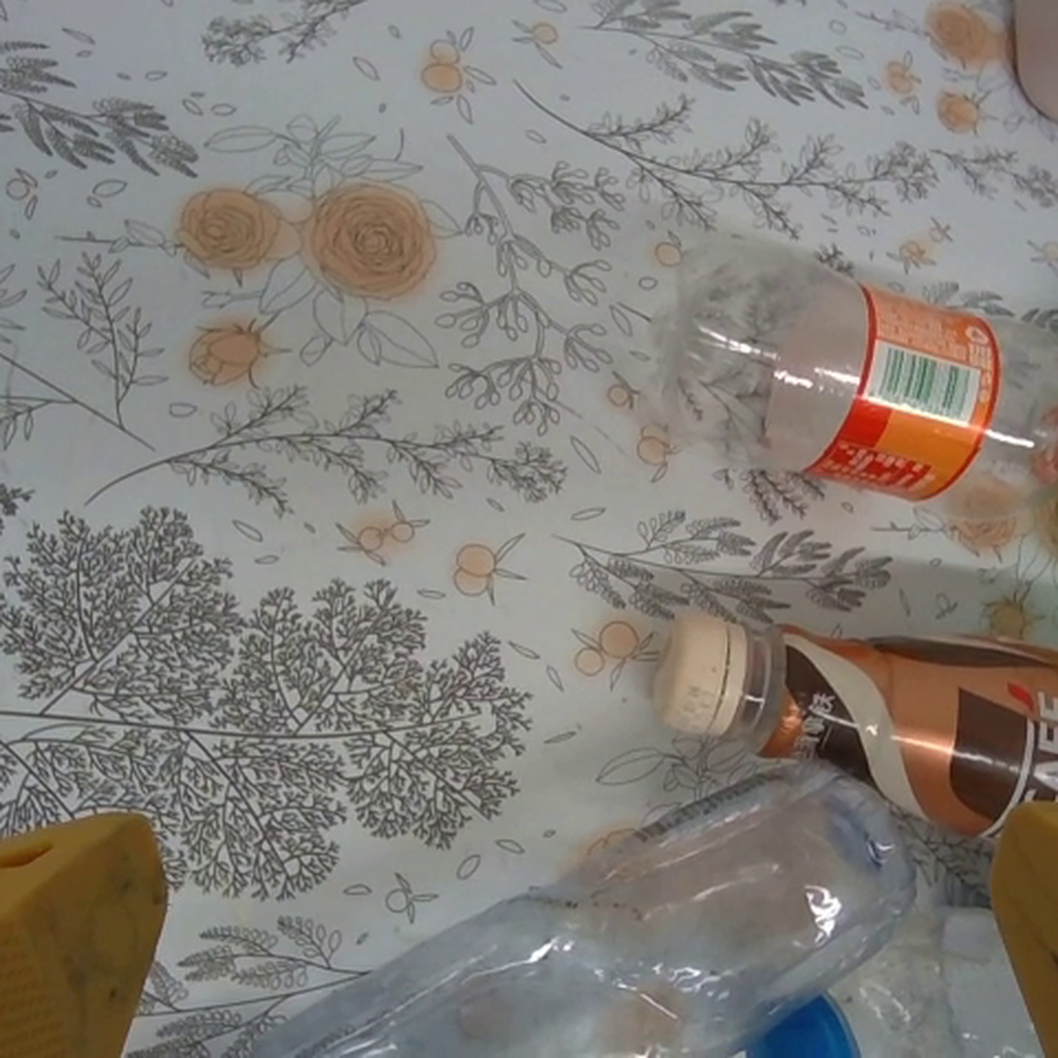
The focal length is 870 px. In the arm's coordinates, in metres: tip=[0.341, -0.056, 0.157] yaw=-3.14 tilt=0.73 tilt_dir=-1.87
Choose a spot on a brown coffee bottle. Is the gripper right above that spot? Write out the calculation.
Brown coffee bottle: at (964, 739)
Going straight down, the gripper lands at: (438, 792)
Error right in the picture ≈ 0.130 m
Error up in the picture ≈ 0.012 m
Picture right, in the arm's axes = (cos(yaw), sin(yaw)) = (cos(-3.14), sin(-3.14)) = (-1.000, -0.002)
Picture up, in the arm's axes = (-sin(yaw), cos(yaw)) = (0.002, -1.000)
Move = error right × picture right + error up × picture up = 0.130 × (-1.000, -0.002) + 0.012 × (0.002, -1.000) = (-0.130, -0.012) m
Target = tip + move = (0.341, -0.056) + (-0.130, -0.012) = (0.211, -0.068) m
Length of the move = √((-0.130)² + (-0.012)²) = 0.131 m
Lined up (within 0.02 m)? 0.131 ≥ 0.02, so no
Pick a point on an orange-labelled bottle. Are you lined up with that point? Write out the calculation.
Orange-labelled bottle: at (856, 386)
Going straight down, the gripper lands at: (438, 792)
Error right in the picture ≈ 0.103 m
Error up in the picture ≈ 0.104 m
Picture right, in the arm's axes = (cos(yaw), sin(yaw)) = (cos(-3.14), sin(-3.14)) = (-1.000, -0.002)
Picture up, in the arm's axes = (-sin(yaw), cos(yaw)) = (0.002, -1.000)
Move = error right × picture right + error up × picture up = 0.103 × (-1.000, -0.002) + 0.104 × (0.002, -1.000) = (-0.103, -0.104) m
Target = tip + move = (0.341, -0.056) + (-0.103, -0.104) = (0.238, -0.160) m
Length of the move = √((-0.103)² + (-0.104)²) = 0.146 m
Lined up (within 0.02 m)? 0.146 ≥ 0.02, so no
